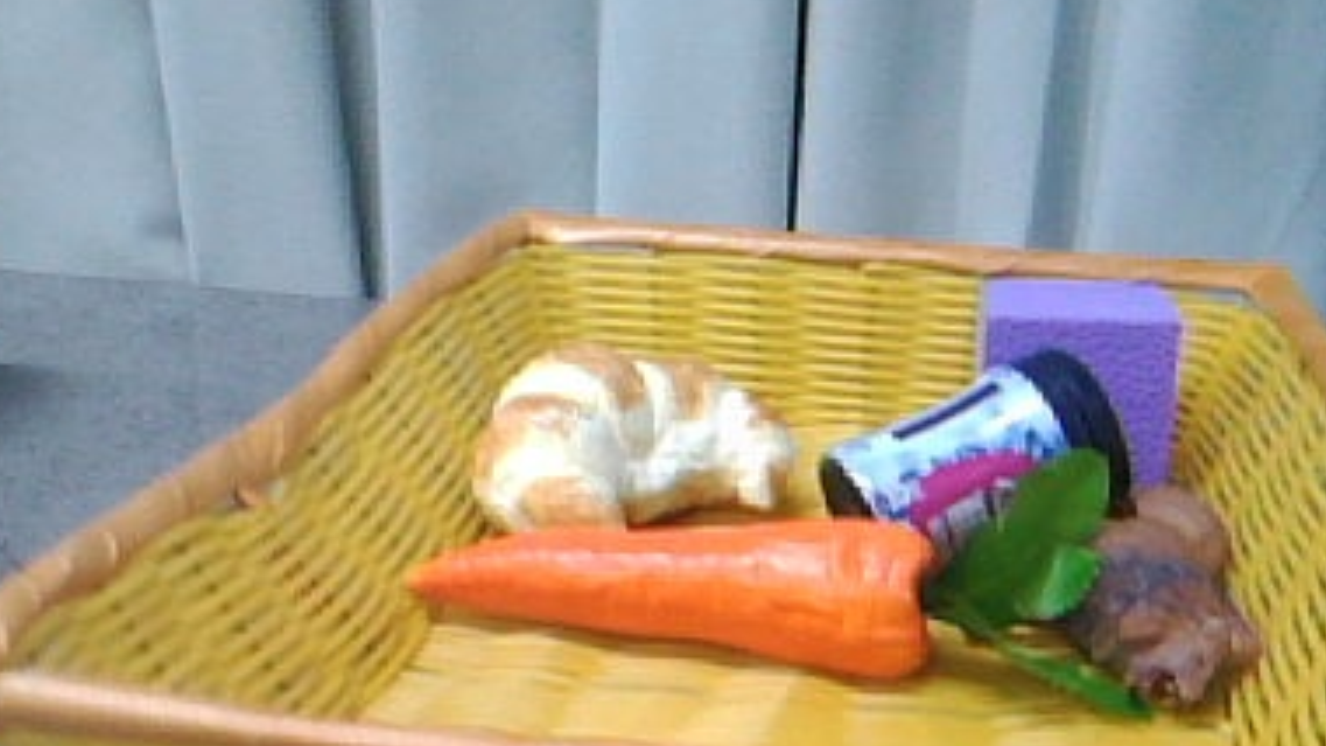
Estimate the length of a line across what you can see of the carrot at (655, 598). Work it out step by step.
Actual size: about 13.3 cm
Endpoints: (421, 598), (918, 598)
Apparent size = 918 - 421 = 497 px
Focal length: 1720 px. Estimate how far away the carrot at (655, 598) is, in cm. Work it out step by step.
Distance from the camera = focal length * actual size / apparent size = 1720 * 13.3 / 497 = 46.0 cm
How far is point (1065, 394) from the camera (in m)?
0.483
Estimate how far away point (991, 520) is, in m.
0.460
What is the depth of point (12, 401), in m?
0.656
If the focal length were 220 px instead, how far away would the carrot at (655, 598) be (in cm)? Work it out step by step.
Distance from the camera = focal length * actual size / apparent size = 220 * 13.3 / 497 = 5.9 cm
